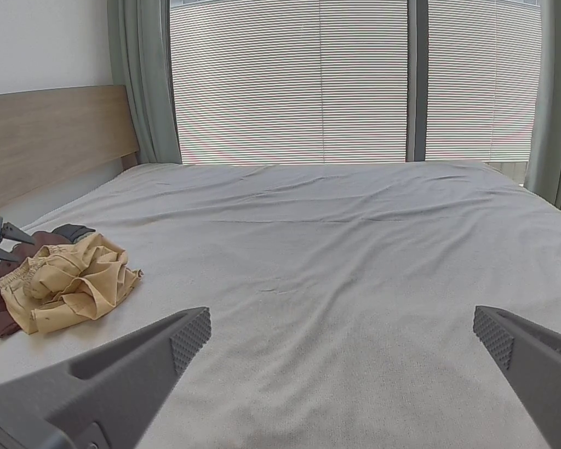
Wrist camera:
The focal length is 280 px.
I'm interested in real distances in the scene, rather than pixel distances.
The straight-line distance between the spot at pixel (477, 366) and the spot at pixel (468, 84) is 139.6 centimetres.
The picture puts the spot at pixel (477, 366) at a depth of 33.3 centimetres.
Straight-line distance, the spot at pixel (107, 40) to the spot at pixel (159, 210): 118.8 centimetres.
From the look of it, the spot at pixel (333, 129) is 148.5 centimetres from the camera.
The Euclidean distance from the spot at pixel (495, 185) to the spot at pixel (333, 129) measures 89.1 centimetres.
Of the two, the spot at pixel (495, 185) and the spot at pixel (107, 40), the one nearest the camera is the spot at pixel (495, 185).
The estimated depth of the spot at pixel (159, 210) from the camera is 100.4 centimetres.
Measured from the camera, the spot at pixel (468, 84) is 112.8 centimetres away.
